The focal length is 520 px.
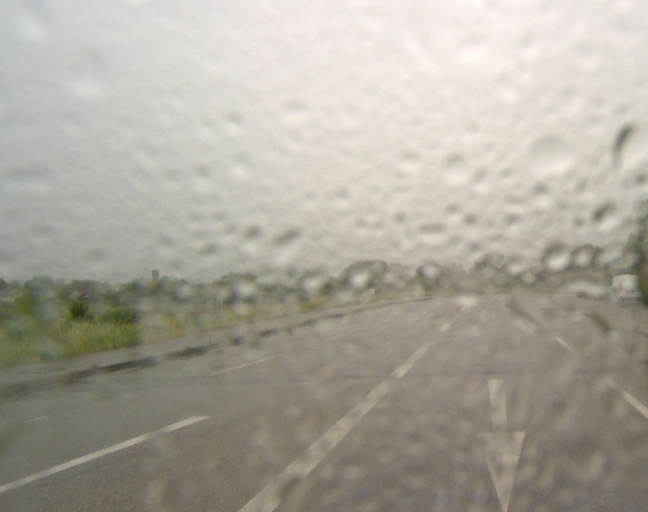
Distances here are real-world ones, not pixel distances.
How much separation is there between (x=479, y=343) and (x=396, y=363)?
3.40m

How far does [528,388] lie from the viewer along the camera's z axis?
7423 mm

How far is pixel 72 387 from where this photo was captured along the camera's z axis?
1236cm

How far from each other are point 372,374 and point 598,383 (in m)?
4.24

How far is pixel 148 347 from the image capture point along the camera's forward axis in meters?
17.4

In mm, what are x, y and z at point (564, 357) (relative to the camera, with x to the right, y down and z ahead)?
(5068, 2135, 10086)

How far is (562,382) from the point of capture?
299 inches

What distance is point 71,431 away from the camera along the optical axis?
7902mm

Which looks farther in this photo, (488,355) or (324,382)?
(488,355)

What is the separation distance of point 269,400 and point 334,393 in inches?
39.1

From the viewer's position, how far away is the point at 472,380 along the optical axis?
8417 mm

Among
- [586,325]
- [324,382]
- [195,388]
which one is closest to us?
[324,382]

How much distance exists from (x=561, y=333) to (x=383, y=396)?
355 inches

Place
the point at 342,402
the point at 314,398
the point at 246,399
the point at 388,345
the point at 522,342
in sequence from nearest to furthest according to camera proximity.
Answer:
the point at 342,402, the point at 314,398, the point at 246,399, the point at 522,342, the point at 388,345

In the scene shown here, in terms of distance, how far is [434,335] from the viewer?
16.1 meters

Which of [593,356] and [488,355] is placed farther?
[488,355]

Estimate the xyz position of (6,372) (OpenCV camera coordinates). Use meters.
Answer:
(-6.54, 2.62, 13.85)

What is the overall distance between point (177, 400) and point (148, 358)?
627cm

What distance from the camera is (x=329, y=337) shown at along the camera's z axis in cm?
1844

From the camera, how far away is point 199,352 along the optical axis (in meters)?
16.3

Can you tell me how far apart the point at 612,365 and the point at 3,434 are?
940 cm

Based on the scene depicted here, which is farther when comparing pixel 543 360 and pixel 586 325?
pixel 586 325

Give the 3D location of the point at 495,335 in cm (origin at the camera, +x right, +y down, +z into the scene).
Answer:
(523, 241, 1500)
